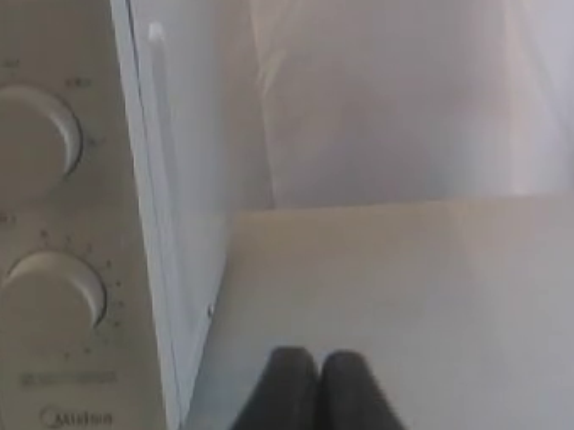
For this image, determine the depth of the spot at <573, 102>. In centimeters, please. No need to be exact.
About 87 cm

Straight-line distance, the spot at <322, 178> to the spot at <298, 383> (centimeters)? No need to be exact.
About 82 cm

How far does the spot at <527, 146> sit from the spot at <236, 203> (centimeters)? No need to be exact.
About 32 cm

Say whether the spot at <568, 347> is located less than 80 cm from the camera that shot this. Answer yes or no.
Yes

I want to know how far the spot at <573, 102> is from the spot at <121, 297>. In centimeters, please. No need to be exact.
About 62 cm

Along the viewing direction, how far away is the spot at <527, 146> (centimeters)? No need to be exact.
About 89 cm

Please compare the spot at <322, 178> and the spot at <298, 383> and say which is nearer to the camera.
The spot at <298, 383>

